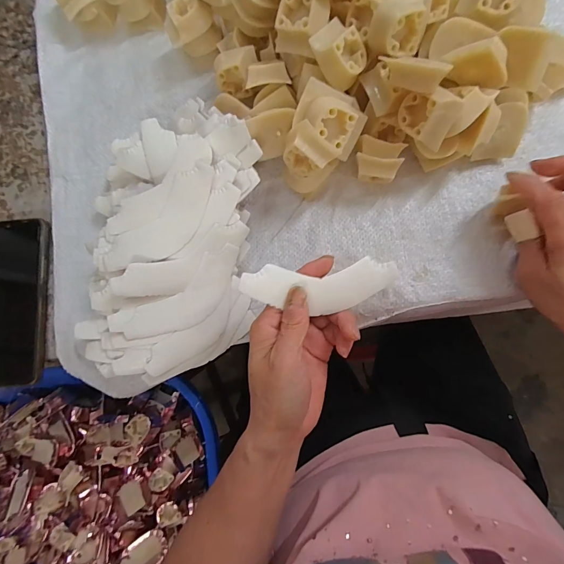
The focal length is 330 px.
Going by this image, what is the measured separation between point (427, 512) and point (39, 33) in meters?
0.583

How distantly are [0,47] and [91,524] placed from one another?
0.587 metres

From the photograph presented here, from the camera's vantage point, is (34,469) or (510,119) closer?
(510,119)

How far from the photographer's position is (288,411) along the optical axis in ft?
0.740

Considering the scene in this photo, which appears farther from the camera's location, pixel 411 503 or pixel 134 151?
pixel 134 151

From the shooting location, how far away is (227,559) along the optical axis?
248mm

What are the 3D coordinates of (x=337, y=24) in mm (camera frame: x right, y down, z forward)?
(44, -203, 256)

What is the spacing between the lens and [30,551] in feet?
1.712

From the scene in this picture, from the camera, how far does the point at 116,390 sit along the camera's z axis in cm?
34.9

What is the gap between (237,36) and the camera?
293mm

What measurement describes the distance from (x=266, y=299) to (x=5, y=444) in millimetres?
520

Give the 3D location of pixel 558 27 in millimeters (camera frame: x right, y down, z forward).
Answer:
(263, -242, 301)

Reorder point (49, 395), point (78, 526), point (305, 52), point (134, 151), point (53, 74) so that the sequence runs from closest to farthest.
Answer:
point (305, 52) → point (134, 151) → point (53, 74) → point (78, 526) → point (49, 395)

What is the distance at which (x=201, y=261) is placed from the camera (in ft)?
0.949

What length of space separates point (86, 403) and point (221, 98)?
445 mm

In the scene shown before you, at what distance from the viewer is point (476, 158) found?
29.0 cm

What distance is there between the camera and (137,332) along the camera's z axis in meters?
0.293

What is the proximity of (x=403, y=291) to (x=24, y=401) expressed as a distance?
0.521m

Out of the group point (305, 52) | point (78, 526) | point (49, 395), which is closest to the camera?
point (305, 52)

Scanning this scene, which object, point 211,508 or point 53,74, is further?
point 53,74

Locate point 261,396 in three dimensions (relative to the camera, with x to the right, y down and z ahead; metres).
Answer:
(-0.013, 0.078, 0.233)

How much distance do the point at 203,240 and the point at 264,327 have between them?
0.094m

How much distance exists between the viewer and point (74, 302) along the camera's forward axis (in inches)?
13.04
